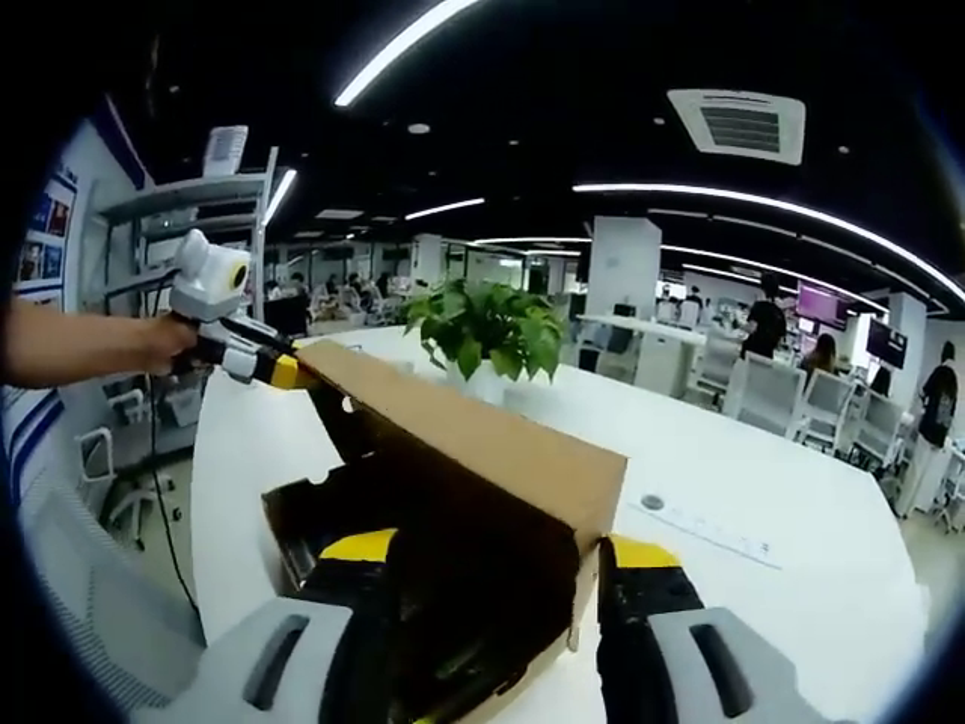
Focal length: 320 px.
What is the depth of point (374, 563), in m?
0.08
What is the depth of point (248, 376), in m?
0.20
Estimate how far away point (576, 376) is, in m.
1.09
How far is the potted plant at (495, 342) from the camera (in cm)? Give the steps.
True size ≈ 34.4 cm
Edge pixels: (407, 314), (559, 363)
Size in the image = sqrt((559 - 407)^2 + (363 - 314)^2) = 160 px
Depth = focal length * true size / size in the image = 320 * 34.4 / 160 = 68.8 cm
